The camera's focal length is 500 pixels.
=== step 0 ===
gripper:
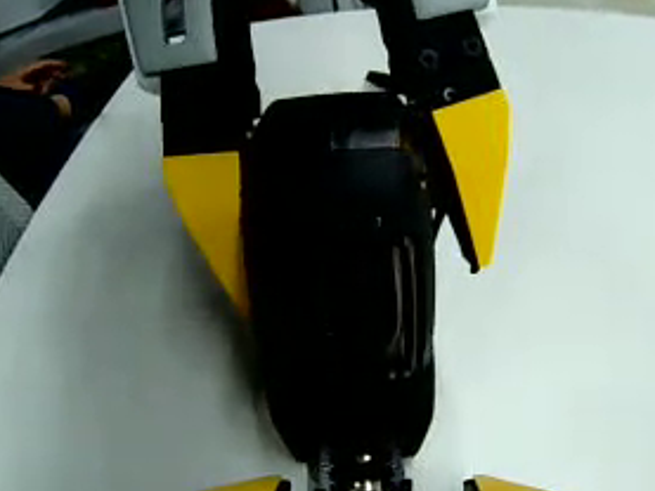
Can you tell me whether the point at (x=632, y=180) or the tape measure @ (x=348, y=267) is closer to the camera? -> The nearer one is the tape measure @ (x=348, y=267).
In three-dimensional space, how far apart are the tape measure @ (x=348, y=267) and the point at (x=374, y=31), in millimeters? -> About 382 millimeters.
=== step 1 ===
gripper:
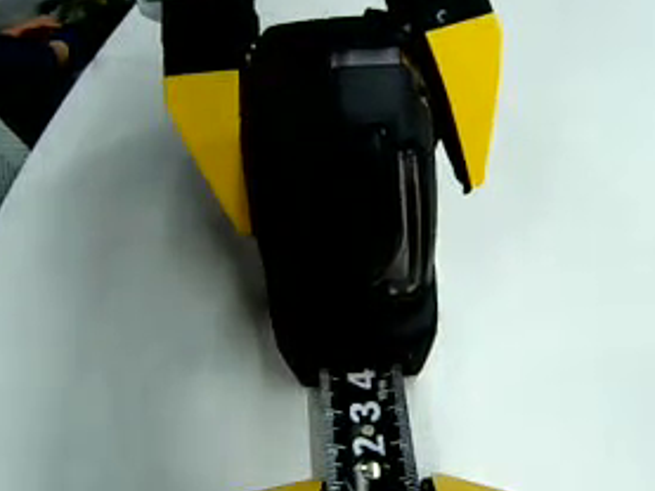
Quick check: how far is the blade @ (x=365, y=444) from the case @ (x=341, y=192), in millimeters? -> approx 65 millimeters
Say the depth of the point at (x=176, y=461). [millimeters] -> About 138 millimeters.
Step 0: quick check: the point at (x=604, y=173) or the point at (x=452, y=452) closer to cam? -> The point at (x=452, y=452) is nearer.
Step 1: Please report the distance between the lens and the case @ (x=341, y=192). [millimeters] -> I'd estimate 109 millimeters.
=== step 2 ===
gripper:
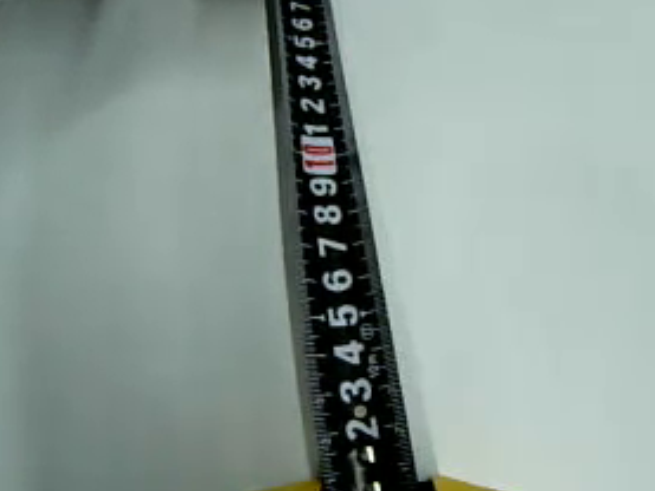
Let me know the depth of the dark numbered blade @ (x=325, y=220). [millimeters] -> The camera is 133 millimeters from the dark numbered blade @ (x=325, y=220).
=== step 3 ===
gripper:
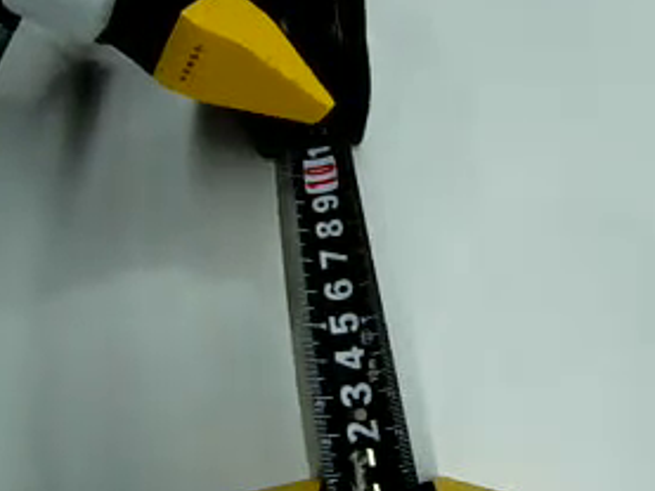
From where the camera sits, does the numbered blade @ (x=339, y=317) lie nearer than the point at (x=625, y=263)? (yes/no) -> yes
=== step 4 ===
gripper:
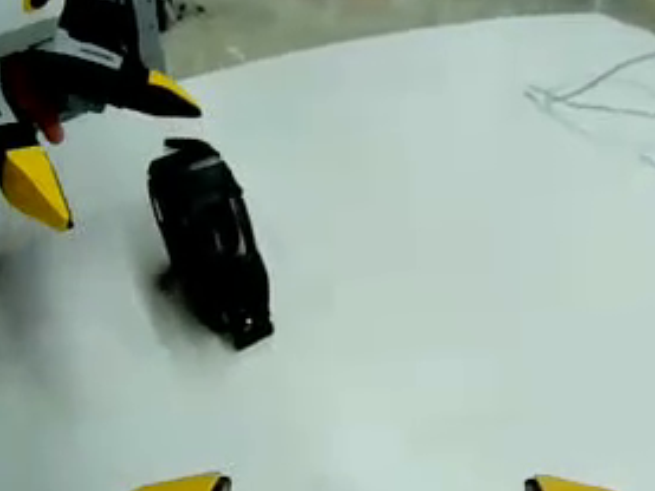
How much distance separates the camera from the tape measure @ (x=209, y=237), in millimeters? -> Roughly 261 millimeters.
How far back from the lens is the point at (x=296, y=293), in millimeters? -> The depth is 293 millimeters.
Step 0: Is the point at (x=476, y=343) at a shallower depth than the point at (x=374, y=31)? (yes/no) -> yes
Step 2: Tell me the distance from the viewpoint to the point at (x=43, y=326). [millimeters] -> Maybe 151 millimeters.
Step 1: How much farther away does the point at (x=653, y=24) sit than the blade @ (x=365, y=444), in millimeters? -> The point at (x=653, y=24) is 165 millimeters farther back.
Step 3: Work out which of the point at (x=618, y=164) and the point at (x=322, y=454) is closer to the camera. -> The point at (x=322, y=454), it seems.
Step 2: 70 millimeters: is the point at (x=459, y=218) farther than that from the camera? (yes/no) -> yes
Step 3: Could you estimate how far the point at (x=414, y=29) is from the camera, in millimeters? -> Approximately 198 millimeters.
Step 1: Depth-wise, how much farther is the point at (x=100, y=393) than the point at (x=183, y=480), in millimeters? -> The point at (x=100, y=393) sits 21 millimeters further back.
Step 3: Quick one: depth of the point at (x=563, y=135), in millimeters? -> It's roughly 168 millimeters from the lens.
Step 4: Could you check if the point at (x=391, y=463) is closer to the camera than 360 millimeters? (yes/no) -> yes
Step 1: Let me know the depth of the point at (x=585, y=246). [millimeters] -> Depth: 169 millimeters.
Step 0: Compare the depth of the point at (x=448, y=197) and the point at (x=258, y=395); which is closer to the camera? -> The point at (x=448, y=197).
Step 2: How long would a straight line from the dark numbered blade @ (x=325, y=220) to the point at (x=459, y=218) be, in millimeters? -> My estimate is 43 millimeters.
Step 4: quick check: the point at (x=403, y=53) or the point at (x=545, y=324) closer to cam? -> The point at (x=545, y=324) is in front.
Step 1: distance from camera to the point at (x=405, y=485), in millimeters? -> About 113 millimeters.
